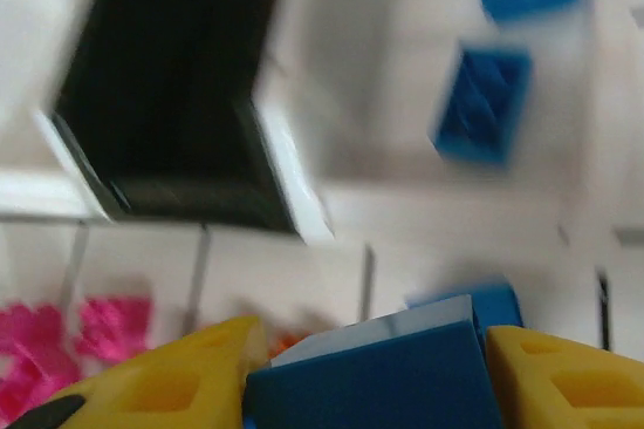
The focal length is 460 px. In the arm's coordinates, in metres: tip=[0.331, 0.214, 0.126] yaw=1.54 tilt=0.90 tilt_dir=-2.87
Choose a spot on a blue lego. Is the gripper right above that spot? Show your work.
Blue lego: pixel (382, 388)
Spot straight below the gripper: (379, 346)
Error right in the picture ≈ 0.010 m
Error up in the picture ≈ -0.007 m
Picture right, in the arm's axes = (cos(yaw), sin(yaw)) = (cos(1.54), sin(1.54)) = (0.031, 1.000)
Picture up, in the arm's axes = (-sin(yaw), cos(yaw)) = (-1.000, 0.031)
Move = error right * picture right + error up * picture up = 0.010 * (0.031, 1.000) + (-0.007) * (-1.000, 0.031) = (0.007, 0.010) m
New position = tip + move = (0.331, 0.214) + (0.007, 0.010) = (0.338, 0.224) m
Length of the move = sqrt(0.007^2 + 0.010^2) = 0.012 m
Lined up (within 0.02 m)? 0.012 < 0.02, so yes
